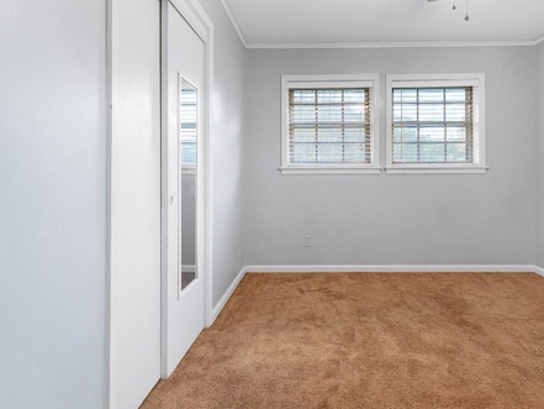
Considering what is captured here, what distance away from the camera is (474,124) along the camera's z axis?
12.7 ft

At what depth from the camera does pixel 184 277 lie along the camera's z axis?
230 centimetres

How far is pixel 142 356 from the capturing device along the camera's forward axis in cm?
182

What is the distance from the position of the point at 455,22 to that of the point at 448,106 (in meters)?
0.96

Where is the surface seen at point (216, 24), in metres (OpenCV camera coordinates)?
(-0.43, -1.45, 2.85)

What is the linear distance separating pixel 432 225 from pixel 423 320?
5.18 ft

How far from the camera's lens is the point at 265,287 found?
3644 mm

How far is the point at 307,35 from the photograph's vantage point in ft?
12.2

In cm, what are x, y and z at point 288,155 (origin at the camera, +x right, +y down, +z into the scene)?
(21, -58, 413)

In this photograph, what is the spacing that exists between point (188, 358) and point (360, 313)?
4.50ft

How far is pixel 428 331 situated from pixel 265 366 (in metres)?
1.20

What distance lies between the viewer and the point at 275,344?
240 centimetres

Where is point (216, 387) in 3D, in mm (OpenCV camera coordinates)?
(-278, 953, 1942)

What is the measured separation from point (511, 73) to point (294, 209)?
294 cm

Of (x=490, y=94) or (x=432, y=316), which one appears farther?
(x=490, y=94)

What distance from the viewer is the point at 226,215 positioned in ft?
10.8

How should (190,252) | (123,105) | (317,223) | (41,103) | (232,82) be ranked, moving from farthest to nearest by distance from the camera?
(317,223), (232,82), (190,252), (123,105), (41,103)

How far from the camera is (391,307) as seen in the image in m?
2.96

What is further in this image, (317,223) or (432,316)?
(317,223)

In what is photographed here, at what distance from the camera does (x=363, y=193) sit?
4015 mm

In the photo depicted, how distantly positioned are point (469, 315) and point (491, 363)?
77 centimetres

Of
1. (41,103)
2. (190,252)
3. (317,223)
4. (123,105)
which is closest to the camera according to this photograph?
(41,103)

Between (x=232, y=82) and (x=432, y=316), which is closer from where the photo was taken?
(x=432, y=316)
